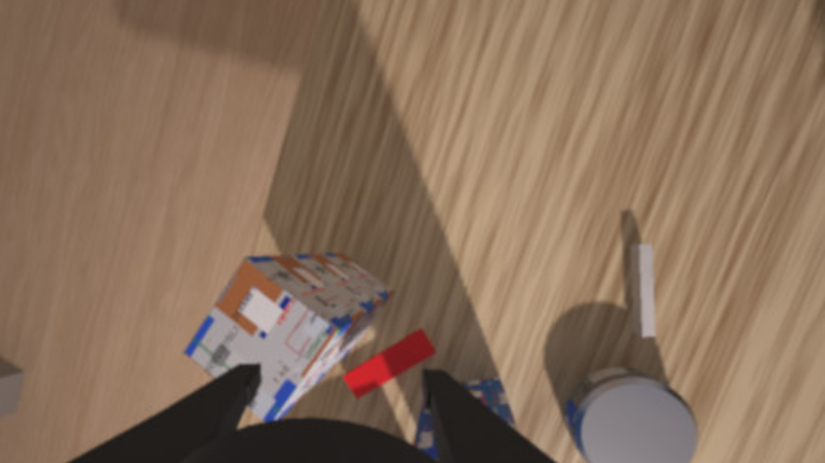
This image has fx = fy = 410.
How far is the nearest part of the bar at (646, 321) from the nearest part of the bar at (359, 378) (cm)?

16

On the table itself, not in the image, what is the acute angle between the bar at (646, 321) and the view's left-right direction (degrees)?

86

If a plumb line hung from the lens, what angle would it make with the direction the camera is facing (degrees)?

6

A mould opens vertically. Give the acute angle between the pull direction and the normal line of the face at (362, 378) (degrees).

1

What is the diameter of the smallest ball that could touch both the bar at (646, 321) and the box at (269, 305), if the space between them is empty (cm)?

19

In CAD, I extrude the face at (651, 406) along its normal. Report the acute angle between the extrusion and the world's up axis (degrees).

0

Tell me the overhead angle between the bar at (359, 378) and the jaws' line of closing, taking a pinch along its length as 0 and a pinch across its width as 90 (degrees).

35

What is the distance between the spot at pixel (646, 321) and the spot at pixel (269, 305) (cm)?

28

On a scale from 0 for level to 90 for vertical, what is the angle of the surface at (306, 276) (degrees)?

90

